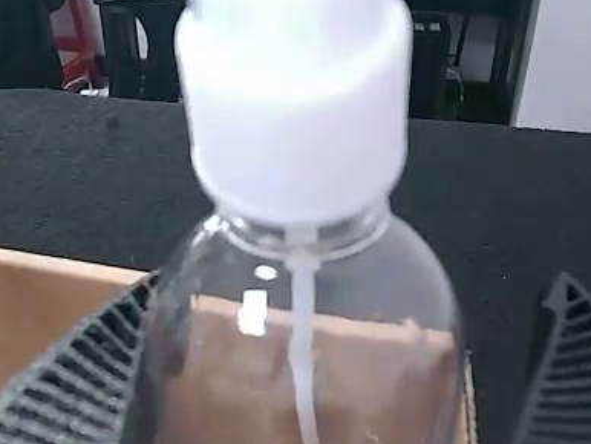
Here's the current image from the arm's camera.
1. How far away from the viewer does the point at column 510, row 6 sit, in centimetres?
161.6 cm
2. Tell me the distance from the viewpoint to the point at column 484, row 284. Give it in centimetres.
21.3 cm
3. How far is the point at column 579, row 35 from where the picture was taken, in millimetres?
1567 mm
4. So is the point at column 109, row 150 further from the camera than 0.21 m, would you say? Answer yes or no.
yes
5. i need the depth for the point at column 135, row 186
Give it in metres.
0.261 m
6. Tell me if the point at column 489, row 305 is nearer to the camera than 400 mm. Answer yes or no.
yes
